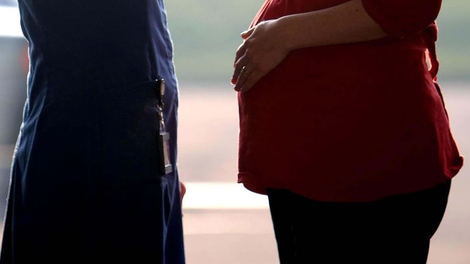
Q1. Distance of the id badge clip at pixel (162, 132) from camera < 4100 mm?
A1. yep

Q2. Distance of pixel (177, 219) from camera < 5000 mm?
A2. yep

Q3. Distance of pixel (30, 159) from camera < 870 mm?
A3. nope

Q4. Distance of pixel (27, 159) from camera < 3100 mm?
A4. yep

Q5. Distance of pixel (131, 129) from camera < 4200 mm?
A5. yep

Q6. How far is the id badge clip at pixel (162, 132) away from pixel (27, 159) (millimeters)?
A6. 239 mm

